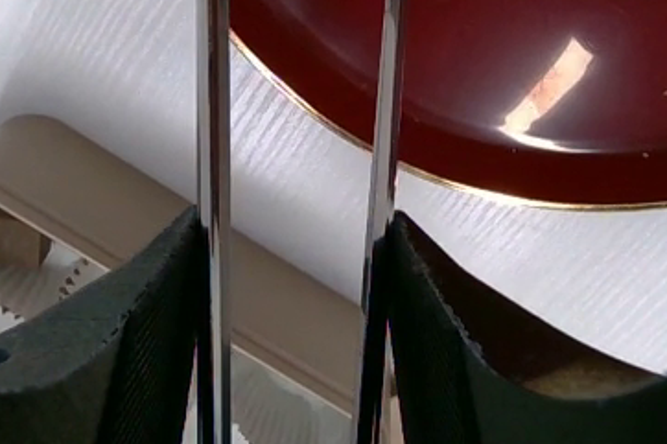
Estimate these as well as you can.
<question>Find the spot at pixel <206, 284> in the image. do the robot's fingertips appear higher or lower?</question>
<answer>higher</answer>
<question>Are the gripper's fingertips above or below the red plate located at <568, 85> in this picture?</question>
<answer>below</answer>
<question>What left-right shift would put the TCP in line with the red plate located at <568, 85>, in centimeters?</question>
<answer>9.1 cm to the right</answer>
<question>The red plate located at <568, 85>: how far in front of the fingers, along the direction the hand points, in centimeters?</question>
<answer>~8.7 cm</answer>
